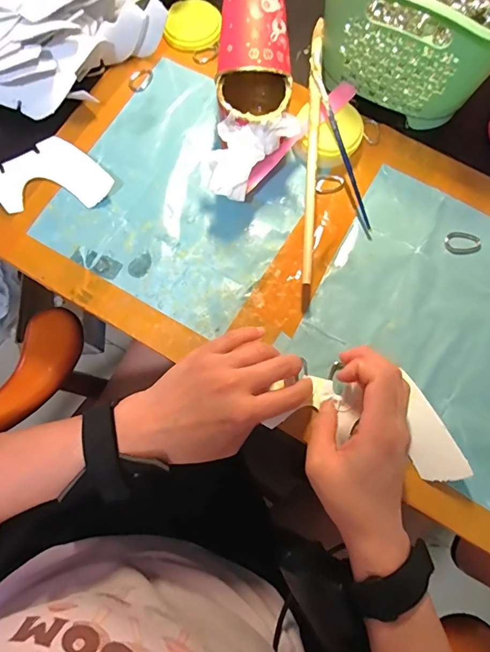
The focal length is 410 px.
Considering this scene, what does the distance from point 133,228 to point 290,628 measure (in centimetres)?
43.0

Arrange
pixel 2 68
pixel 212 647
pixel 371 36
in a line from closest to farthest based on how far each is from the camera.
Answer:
pixel 212 647
pixel 371 36
pixel 2 68

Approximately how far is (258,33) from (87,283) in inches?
10.32

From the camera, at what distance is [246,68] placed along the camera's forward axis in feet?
1.115

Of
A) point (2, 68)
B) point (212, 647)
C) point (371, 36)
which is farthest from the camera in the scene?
point (2, 68)

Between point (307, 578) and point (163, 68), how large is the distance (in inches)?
19.71

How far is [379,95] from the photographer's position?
39.7 cm

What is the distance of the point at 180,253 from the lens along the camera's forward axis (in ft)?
1.283

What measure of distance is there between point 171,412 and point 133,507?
0.861 ft

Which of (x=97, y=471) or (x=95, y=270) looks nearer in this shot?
(x=97, y=471)

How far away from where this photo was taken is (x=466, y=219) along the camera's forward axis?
1.301 ft

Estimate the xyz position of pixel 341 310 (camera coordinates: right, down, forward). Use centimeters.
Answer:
(9.0, -1.4, 37.9)

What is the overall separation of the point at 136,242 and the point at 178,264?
4.8 centimetres

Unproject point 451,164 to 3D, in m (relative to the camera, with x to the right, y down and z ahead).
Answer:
(0.207, -0.163, 0.409)

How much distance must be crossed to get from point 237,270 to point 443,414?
0.226 metres

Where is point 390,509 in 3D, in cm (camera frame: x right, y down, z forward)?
(10.3, 13.1, 28.9)

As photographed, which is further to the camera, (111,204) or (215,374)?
(111,204)

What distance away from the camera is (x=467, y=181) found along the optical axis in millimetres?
407

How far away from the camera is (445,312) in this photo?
374 mm

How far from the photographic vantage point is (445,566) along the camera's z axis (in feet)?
3.236

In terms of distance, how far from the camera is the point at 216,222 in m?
0.397

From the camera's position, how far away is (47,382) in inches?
17.64

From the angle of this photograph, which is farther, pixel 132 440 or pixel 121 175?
pixel 121 175
